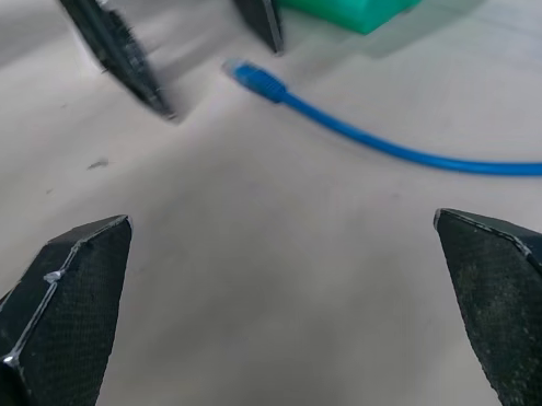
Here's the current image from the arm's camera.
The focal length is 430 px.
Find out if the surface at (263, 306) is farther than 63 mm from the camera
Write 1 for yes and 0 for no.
1

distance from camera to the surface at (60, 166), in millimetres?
175

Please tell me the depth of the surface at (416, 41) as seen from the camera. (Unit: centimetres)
21.6

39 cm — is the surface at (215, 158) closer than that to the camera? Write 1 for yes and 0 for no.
1

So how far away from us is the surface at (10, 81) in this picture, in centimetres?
21.8

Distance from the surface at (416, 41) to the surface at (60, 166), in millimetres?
179

